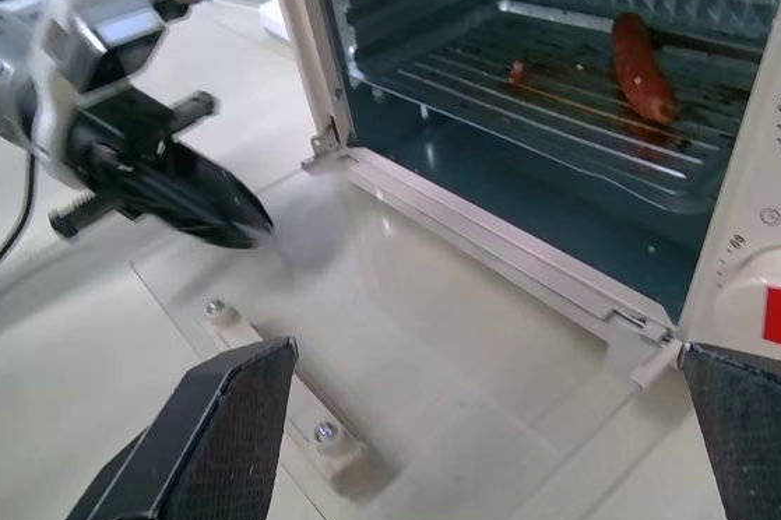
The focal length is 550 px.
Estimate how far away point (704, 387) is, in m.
0.094
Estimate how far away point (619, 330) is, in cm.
23.8
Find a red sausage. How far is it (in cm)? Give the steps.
Pixel: (643, 69)
Edges: (618, 80), (657, 65)
Apparent span = √((657 − 618)² + (80 − 65)²) = 42 px
True span ≈ 2.2 cm
Distance = focal length × true span / apparent span = 550 × 2.2 / 42 = 28.8 cm
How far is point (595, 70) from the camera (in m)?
0.316
